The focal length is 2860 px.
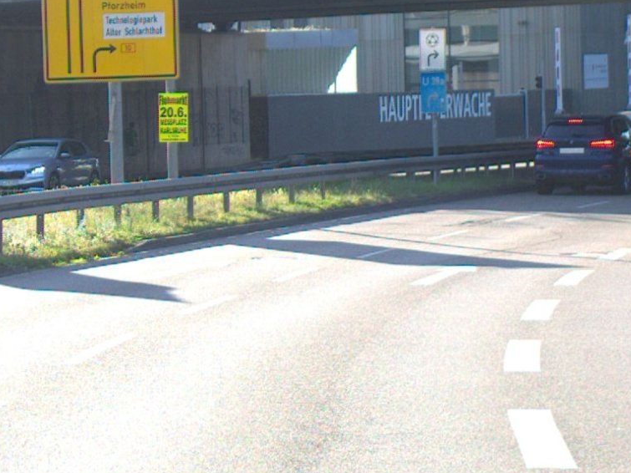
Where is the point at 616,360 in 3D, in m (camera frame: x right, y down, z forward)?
(2.27, 0.93, 21.88)

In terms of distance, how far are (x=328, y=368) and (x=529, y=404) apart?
118 inches

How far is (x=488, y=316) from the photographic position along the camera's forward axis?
2749cm

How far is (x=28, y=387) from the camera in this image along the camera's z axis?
62.9 feet

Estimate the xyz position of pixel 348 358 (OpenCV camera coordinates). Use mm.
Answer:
(249, 924, 21812)

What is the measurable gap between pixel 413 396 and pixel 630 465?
3.89 metres

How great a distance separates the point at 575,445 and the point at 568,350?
22.6 feet

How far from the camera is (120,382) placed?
1964cm

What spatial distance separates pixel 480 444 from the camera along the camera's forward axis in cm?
1606

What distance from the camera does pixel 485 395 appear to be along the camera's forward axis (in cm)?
1905

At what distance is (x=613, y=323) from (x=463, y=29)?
37303mm

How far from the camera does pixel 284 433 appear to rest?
16.5 meters

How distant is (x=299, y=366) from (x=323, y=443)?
207 inches

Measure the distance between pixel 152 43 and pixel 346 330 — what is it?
25.3 meters

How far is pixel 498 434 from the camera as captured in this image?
16.6 meters

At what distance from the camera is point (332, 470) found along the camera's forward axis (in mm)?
14788

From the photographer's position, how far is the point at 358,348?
23.1 metres

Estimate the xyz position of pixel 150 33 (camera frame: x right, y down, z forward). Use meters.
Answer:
(-2.88, -3.52, 49.95)
